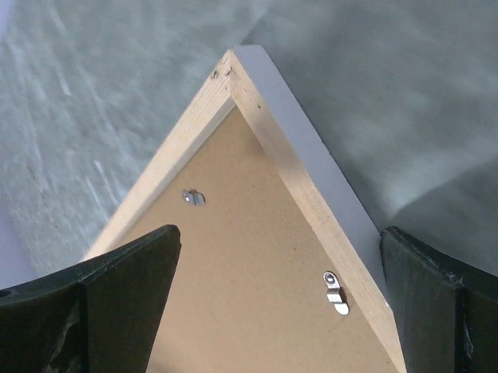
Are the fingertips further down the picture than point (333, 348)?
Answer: No.
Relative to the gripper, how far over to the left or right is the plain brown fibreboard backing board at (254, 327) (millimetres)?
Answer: Estimate: 20 mm left.
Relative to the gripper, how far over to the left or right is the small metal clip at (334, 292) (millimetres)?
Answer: Estimate: 27 mm right.
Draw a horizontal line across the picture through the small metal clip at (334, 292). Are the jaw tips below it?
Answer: No.
